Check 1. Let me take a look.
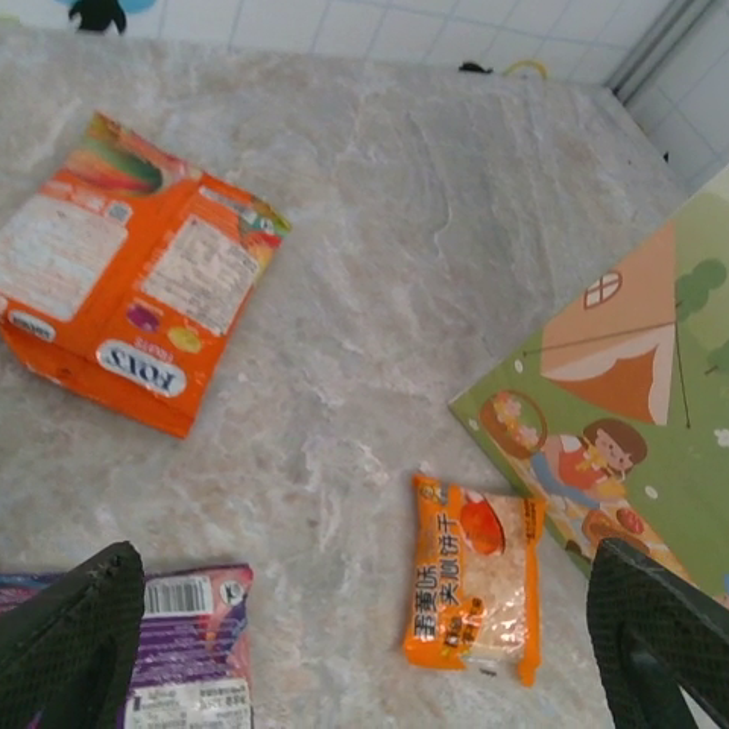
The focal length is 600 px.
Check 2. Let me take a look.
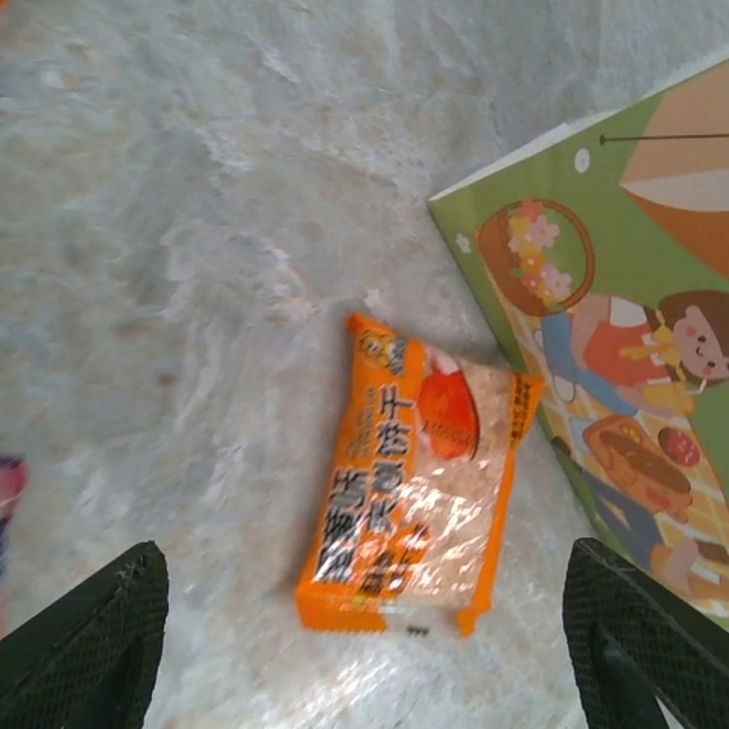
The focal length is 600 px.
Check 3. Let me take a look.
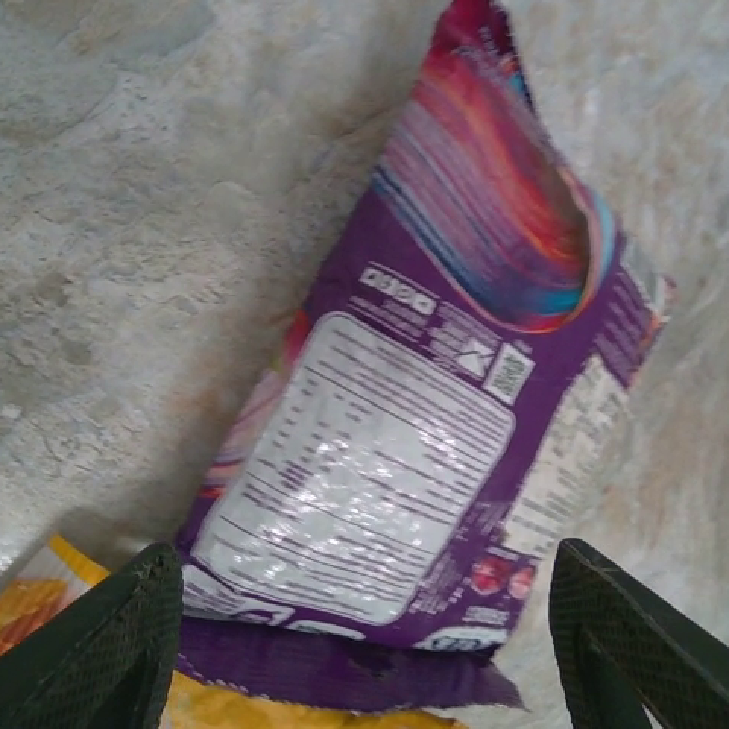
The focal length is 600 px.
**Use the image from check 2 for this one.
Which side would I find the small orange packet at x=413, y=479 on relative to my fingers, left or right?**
Confirmed: right.

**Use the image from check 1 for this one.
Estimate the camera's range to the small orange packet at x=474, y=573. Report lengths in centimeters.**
The camera is 30 cm from the small orange packet at x=474, y=573.

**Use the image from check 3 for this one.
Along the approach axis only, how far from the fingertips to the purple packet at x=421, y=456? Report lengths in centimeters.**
Around 4 cm forward.

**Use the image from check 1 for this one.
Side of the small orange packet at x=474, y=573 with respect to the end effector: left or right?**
Hmm, right.

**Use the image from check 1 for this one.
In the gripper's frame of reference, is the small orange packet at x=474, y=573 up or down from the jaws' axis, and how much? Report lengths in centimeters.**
16 cm down in the tool frame.

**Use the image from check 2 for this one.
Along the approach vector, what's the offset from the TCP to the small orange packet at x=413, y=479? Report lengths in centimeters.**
About 8 cm, forward only.

